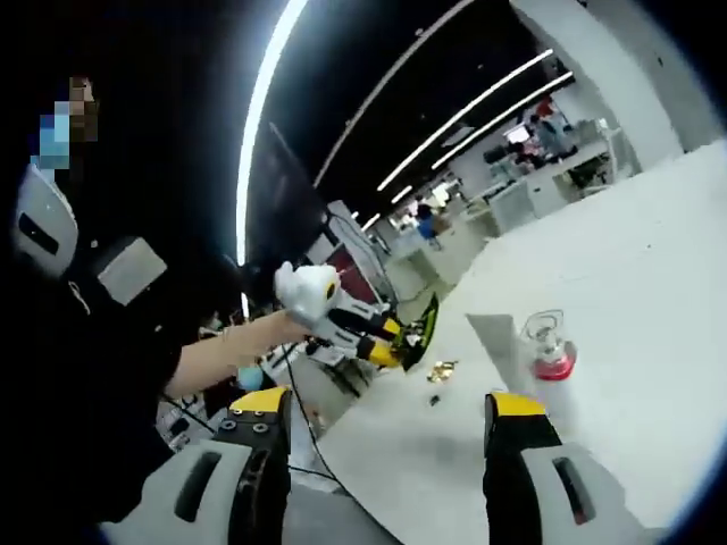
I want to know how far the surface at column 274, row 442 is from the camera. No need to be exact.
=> roughly 6 cm
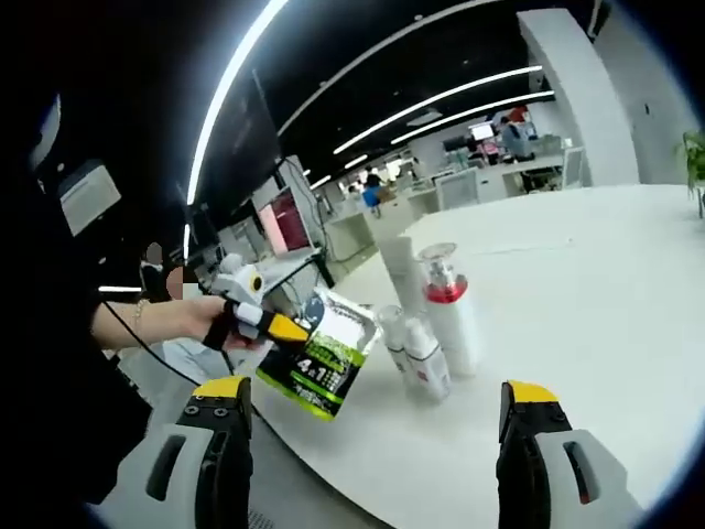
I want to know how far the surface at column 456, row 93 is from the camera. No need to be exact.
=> roughly 352 cm
